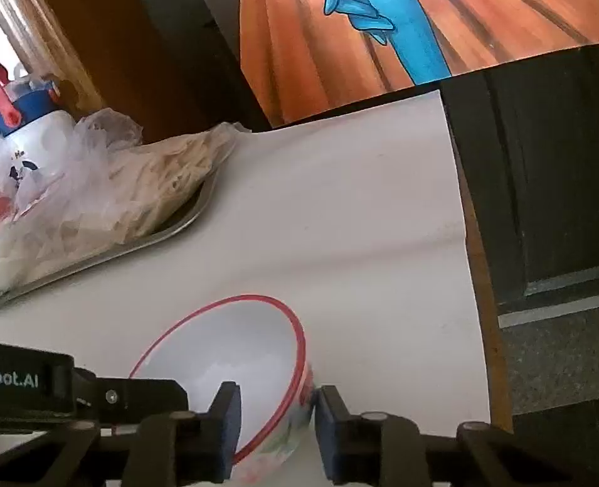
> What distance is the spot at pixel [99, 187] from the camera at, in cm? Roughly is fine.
38 centimetres
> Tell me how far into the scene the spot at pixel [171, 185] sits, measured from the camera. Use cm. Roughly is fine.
38 centimetres
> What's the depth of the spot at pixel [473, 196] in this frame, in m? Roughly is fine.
0.80 metres
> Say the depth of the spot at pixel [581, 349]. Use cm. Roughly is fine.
81 centimetres
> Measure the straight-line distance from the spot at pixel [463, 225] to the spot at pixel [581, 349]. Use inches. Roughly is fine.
31 inches
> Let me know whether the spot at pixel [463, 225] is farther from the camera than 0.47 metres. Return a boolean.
false
